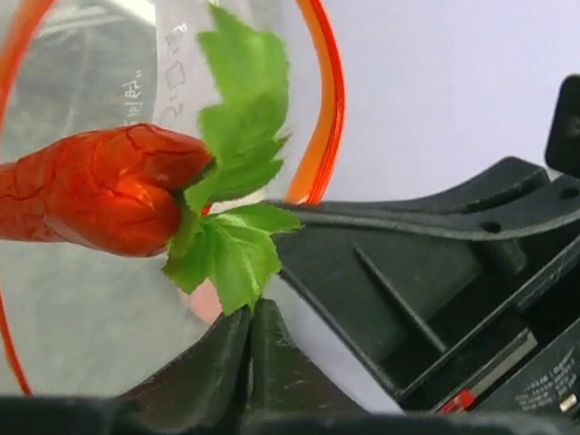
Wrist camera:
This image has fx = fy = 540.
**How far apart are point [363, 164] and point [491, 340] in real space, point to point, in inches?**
In the real scene, point [363, 164] and point [491, 340] are separated by 25.6 inches, point to point.

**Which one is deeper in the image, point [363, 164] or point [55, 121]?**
Ranking point [55, 121] and point [363, 164] by depth, the farther comes out as point [363, 164].

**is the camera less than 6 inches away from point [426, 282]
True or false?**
false

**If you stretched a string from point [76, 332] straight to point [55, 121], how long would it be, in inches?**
Measured in 3D, the distance from point [76, 332] to point [55, 121] is 7.1 inches.

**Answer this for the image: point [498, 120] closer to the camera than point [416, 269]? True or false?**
false

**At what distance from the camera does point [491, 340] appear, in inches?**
The z-distance from the camera to point [491, 340] is 7.1 inches.

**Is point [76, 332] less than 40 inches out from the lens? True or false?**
true

